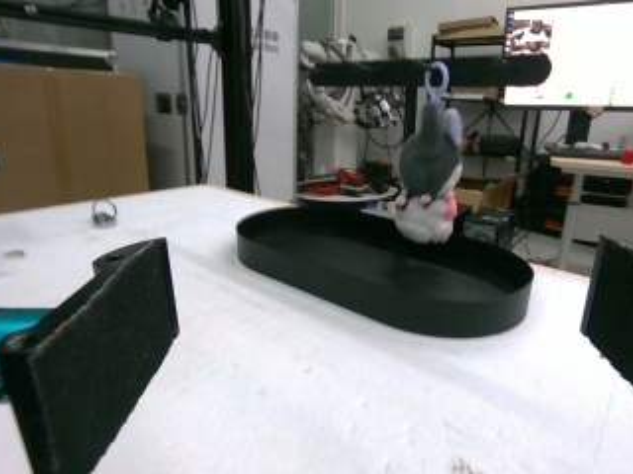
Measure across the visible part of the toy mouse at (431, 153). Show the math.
Real span ≈ 13.2 cm
Opposite edges: (423, 242), (437, 95)
Apparent span = √((437 − 423)² + (242 − 95)²) = 148 px
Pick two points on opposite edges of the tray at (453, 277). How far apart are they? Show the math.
Real span ≈ 25.1 cm
Opposite edges: (239, 238), (526, 304)
Apparent span = √((526 − 239)² + (304 − 238)²) = 294 px
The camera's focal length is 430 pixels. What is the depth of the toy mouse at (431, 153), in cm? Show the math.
Distance from the camera = focal length × real span ÷ apparent span = 430 × 13.2 ÷ 148 = 38.4 cm
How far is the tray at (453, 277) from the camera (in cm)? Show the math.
Distance from the camera = focal length × real span ÷ apparent span = 430 × 25.1 ÷ 294 = 36.7 cm
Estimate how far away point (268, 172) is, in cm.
248.9
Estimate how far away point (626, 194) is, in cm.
227.1
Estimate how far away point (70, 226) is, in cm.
52.2
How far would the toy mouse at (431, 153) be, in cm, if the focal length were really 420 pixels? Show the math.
Distance from the camera = focal length × real span ÷ apparent span = 420 × 13.2 ÷ 148 = 37.5 cm
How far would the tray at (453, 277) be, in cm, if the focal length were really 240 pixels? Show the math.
Distance from the camera = focal length × real span ÷ apparent span = 240 × 25.1 ÷ 294 = 20.5 cm
